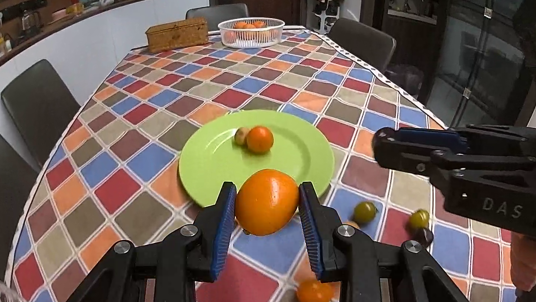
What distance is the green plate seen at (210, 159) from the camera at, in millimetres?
Approx. 329 mm
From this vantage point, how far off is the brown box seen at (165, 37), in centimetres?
Approx. 79.1 cm
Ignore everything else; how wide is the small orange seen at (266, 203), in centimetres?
Approx. 3.1 cm
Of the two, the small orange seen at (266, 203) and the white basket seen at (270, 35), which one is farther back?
The white basket
